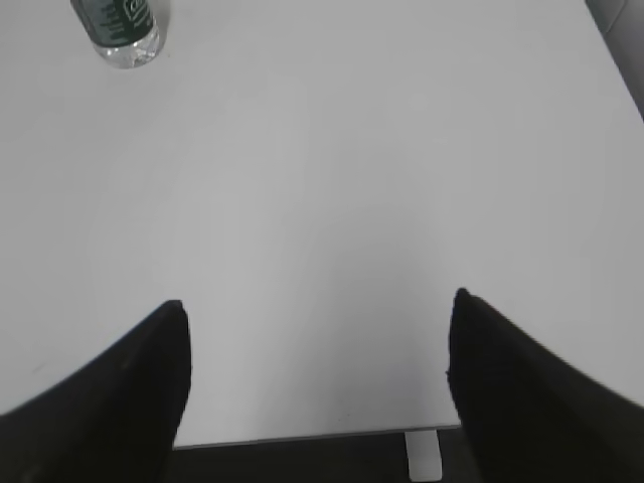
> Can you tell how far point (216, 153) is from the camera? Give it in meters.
around 0.415 meters
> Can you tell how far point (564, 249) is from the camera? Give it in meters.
around 0.368 meters
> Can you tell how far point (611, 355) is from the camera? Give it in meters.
around 0.329 meters
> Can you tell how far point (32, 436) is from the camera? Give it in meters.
around 0.068 meters
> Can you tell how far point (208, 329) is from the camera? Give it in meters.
around 0.339 meters
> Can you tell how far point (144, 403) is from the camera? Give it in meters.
around 0.093 meters
